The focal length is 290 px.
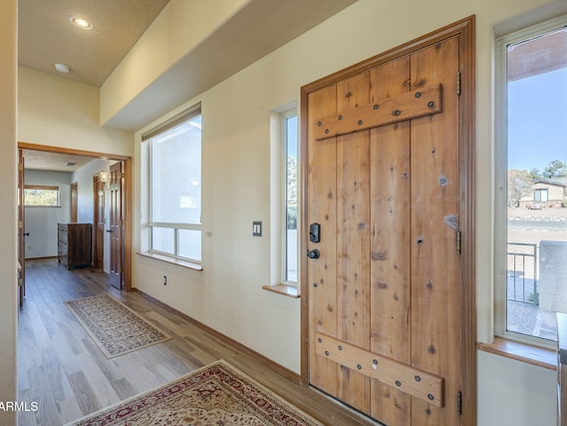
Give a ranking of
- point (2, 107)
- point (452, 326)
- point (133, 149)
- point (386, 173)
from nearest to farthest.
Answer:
point (2, 107), point (452, 326), point (386, 173), point (133, 149)

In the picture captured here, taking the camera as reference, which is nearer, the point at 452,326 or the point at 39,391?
the point at 452,326

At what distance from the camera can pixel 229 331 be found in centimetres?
267

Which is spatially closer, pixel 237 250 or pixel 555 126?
pixel 555 126

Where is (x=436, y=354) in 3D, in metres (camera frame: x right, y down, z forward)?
(0.76, 0.70, 1.41)

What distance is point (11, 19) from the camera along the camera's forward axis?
1.09 metres

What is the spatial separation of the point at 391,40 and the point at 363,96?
1.02 ft

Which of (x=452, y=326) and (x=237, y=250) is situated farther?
(x=237, y=250)

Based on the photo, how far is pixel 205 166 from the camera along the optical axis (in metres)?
2.96

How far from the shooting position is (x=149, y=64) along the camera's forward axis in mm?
2803

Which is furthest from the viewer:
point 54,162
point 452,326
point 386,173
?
point 54,162

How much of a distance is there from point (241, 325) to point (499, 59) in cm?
252

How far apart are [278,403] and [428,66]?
2.13 m

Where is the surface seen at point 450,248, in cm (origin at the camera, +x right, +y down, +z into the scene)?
(81, 17, 138)

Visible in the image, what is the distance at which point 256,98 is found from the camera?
2382 mm

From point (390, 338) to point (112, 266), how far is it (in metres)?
4.87

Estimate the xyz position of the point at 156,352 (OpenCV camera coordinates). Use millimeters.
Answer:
(-1107, 1220, 2502)

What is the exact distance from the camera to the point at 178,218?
382 cm

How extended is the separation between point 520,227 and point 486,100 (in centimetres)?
61

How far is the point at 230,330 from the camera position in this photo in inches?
105

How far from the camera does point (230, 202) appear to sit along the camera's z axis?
8.69 ft

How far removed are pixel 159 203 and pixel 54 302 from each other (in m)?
1.91

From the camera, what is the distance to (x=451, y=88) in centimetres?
137
